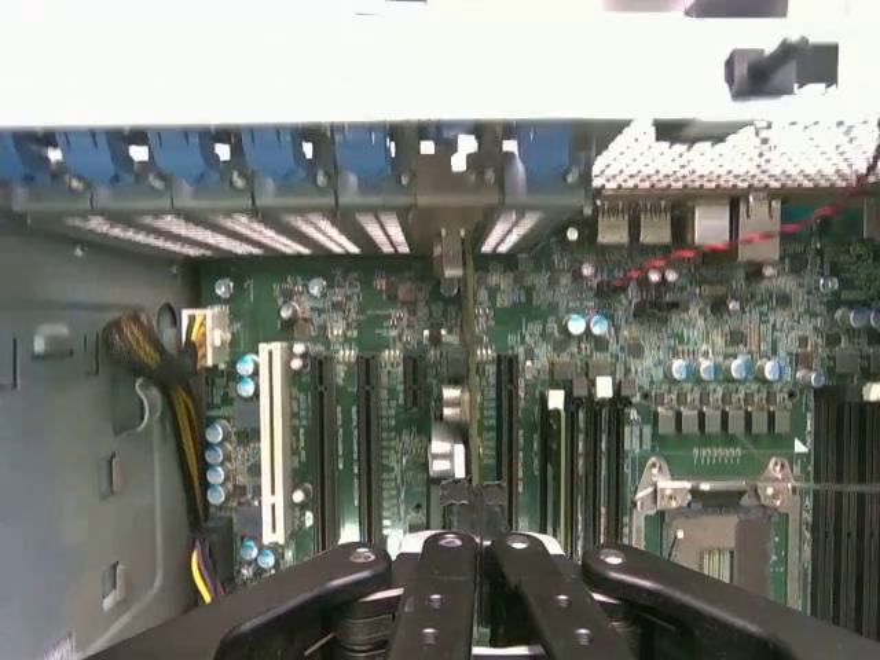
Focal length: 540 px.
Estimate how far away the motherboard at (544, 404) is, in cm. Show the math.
Real size ≈ 29.5 cm
Endpoints: (206, 404), (865, 404)
Size in pixels = 865 - 206 = 659 px
Depth = focal length × real size / size in pixels = 540 × 29.5 / 659 = 24.2 cm
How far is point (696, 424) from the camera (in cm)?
23.5
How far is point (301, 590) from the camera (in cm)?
9.0
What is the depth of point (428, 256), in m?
0.239
